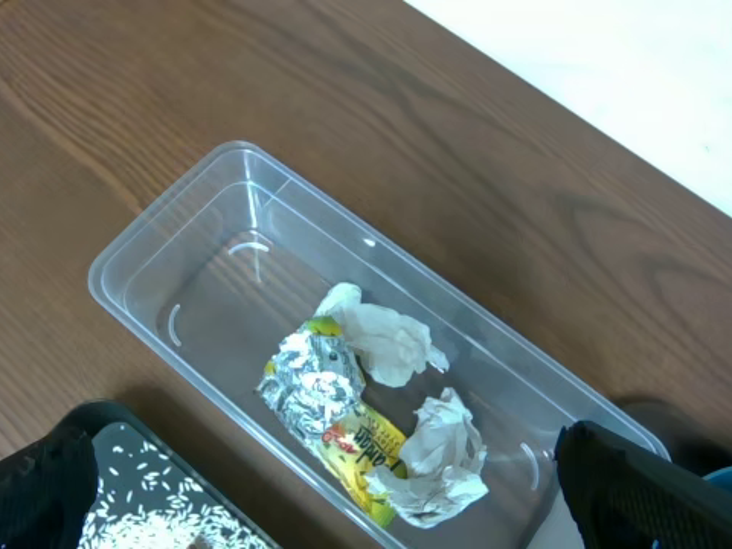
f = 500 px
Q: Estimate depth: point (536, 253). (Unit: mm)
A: 430 mm.
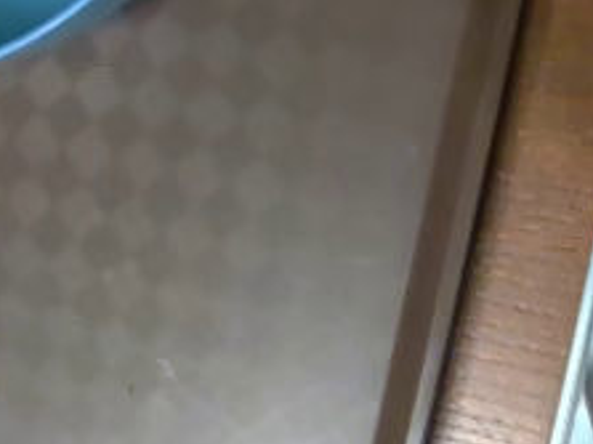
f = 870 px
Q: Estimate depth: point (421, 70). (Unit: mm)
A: 226 mm.
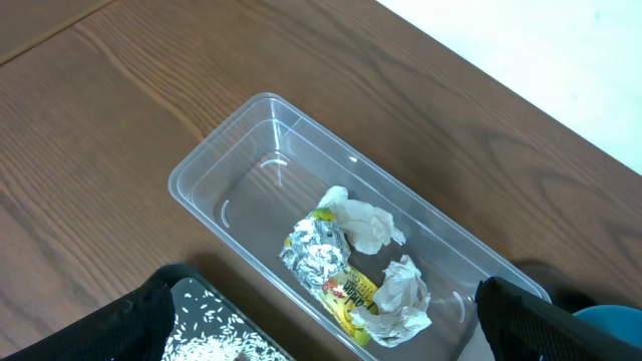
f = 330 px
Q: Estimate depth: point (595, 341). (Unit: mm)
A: 60 mm.
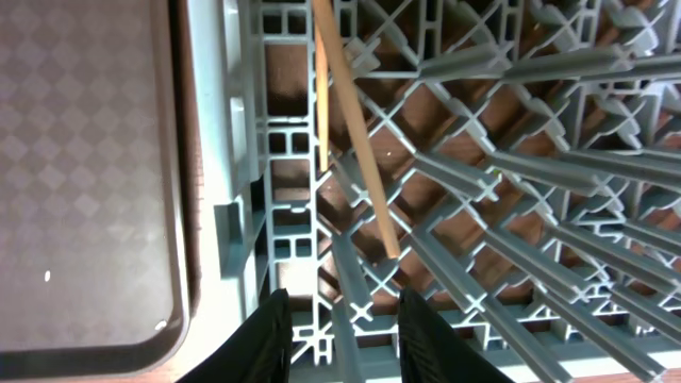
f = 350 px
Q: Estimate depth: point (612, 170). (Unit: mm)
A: 195 mm.
